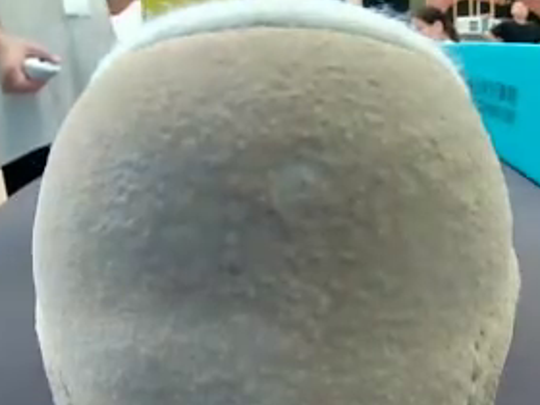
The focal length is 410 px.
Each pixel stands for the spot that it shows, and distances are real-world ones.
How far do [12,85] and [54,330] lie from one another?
2.563ft

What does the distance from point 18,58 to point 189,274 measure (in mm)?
797

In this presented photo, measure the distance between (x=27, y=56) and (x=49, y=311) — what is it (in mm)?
782

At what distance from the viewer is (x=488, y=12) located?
480.5cm

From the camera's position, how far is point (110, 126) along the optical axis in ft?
0.162

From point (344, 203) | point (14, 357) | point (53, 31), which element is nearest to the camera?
point (344, 203)

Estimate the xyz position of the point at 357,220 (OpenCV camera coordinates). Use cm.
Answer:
(1.0, 0.2, 4.4)

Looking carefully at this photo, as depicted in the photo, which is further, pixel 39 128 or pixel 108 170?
pixel 39 128

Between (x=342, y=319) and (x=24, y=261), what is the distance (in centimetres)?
32.2

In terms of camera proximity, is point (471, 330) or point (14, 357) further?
point (14, 357)

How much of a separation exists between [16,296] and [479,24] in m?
5.662

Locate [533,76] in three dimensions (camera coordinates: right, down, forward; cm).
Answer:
(25.4, -14.0, 33.2)

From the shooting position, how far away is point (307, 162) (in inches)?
1.77

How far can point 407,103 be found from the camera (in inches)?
1.86

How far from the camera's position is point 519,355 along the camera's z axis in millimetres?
140

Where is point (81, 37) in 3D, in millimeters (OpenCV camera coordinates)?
(-399, -367, 755)

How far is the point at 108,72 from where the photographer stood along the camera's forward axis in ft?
0.175

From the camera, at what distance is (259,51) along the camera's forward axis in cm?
4.8

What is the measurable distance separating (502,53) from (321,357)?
475mm

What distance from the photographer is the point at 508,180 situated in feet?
1.166

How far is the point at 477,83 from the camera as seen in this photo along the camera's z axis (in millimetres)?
468

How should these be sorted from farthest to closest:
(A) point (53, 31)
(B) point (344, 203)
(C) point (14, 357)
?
(A) point (53, 31) > (C) point (14, 357) > (B) point (344, 203)

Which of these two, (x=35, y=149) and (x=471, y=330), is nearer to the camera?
(x=471, y=330)
